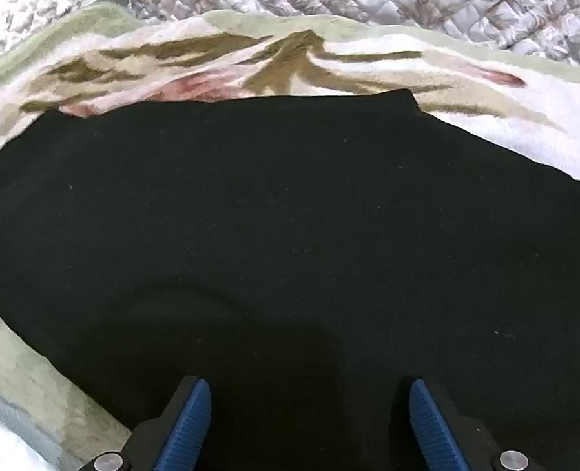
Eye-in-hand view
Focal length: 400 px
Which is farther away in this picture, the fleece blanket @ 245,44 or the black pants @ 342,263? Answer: The fleece blanket.
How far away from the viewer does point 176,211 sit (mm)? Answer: 183 mm.
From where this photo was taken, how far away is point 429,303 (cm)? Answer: 13.3 cm.
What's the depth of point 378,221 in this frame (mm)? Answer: 163 mm.
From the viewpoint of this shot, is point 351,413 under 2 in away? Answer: No.
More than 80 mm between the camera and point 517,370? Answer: Yes.
